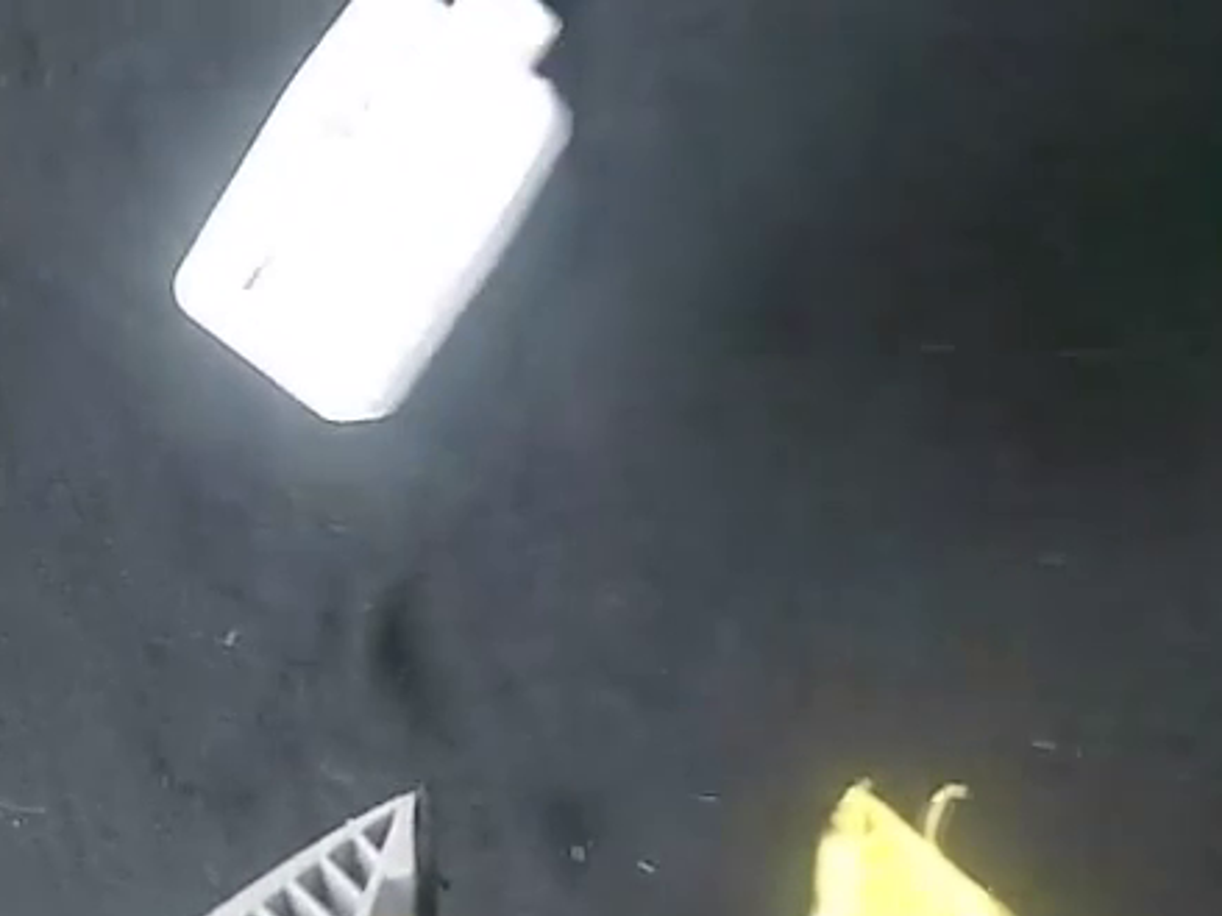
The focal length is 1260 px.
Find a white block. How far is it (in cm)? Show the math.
Pixel: (371, 204)
Edge pixels: (276, 106), (499, 254)
Span in the image = √((499 − 276)² + (254 − 106)²) = 268 px
Physical span ≈ 3.1 cm
Distance from the camera = focal length × physical span ÷ span in the image = 1260 × 3.1 ÷ 268 = 14.6 cm
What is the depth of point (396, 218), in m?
0.15
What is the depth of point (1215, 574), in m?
0.17
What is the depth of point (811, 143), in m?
0.16
